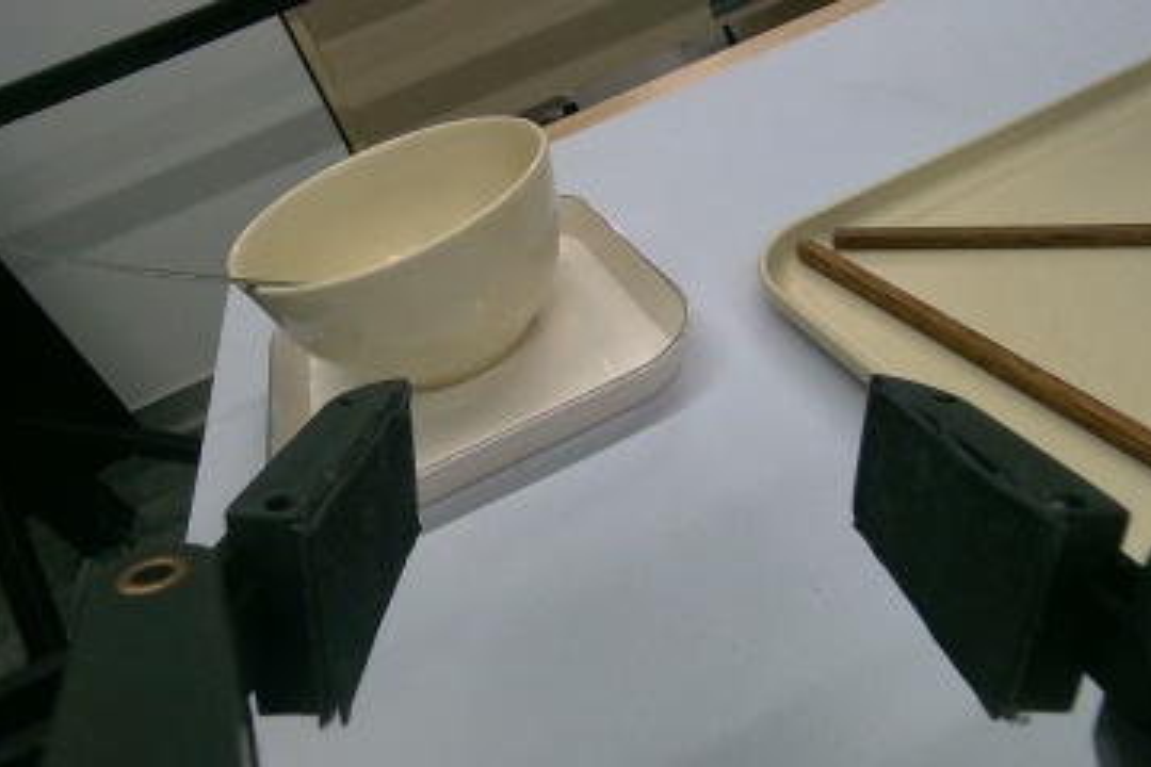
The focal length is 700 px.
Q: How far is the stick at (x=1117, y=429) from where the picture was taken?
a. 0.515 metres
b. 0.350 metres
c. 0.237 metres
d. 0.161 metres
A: d
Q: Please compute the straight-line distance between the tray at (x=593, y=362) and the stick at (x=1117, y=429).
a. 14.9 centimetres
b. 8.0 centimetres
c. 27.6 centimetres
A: a
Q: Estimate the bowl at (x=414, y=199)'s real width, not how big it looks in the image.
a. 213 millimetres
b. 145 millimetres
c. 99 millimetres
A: c
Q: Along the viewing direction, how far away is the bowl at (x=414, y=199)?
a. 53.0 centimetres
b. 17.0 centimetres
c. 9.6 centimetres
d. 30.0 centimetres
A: d
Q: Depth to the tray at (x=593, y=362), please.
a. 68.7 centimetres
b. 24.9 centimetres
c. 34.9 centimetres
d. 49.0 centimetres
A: b
